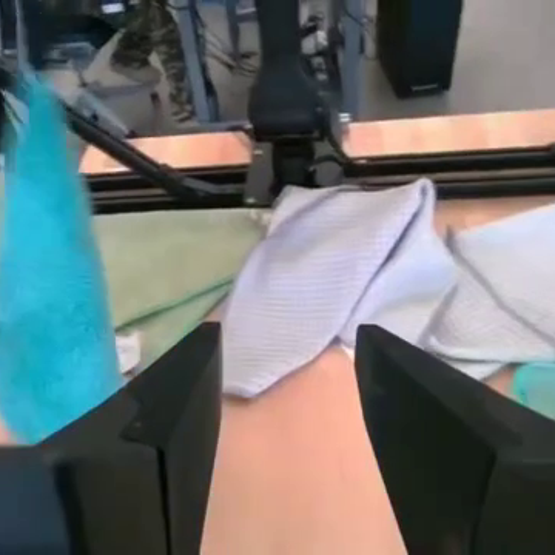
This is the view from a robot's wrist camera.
Input: how much left or right till im lined up with the grey towel seen at (324, 278)
Answer in cm.
Output: Right 7.8cm
Input: What advance is still needed to bring the fingertips level with the grey towel seen at (324, 278) (cm)?
Output: About 38.4cm
